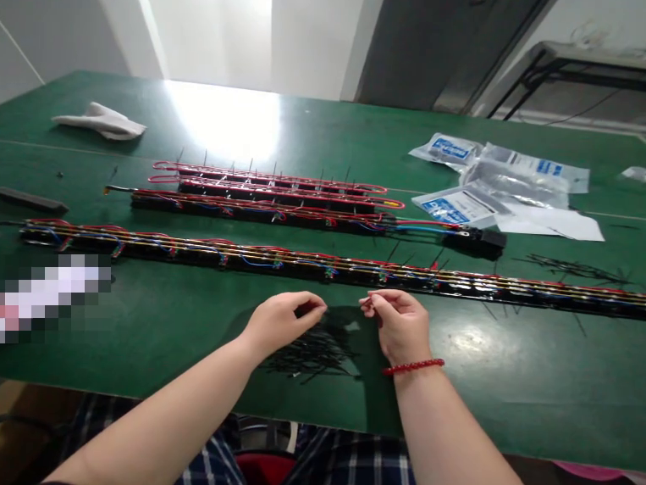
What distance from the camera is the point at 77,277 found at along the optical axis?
379mm

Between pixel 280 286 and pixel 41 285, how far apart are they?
36.2 cm

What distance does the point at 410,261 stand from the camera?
510 millimetres

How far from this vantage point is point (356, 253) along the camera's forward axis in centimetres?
50.9

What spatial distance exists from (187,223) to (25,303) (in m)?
0.292

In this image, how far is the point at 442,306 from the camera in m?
0.449

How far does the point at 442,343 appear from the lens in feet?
1.327

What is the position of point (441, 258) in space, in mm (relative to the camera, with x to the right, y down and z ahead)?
(223, 42, 545)

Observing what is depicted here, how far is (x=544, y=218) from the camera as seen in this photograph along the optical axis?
26.75 inches

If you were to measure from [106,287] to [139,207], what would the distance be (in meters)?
0.236

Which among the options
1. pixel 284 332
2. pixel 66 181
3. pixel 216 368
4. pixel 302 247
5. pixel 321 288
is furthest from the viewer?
pixel 66 181

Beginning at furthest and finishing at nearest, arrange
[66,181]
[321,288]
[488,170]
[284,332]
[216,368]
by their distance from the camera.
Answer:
[488,170] > [66,181] > [321,288] > [284,332] > [216,368]

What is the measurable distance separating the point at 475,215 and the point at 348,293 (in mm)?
406

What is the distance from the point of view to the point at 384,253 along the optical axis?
524 millimetres

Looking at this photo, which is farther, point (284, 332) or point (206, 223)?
point (206, 223)

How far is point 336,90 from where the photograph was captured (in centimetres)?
277.5

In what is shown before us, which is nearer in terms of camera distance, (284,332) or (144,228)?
(284,332)

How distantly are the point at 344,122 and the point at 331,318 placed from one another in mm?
863

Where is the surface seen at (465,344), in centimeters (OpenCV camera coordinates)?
(20.7, 20.0, 40.8)

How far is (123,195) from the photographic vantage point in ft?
1.787

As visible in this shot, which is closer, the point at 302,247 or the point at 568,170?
the point at 302,247

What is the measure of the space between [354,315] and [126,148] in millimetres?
796

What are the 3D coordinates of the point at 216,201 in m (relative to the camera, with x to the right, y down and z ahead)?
(-0.211, -0.108, 0.526)
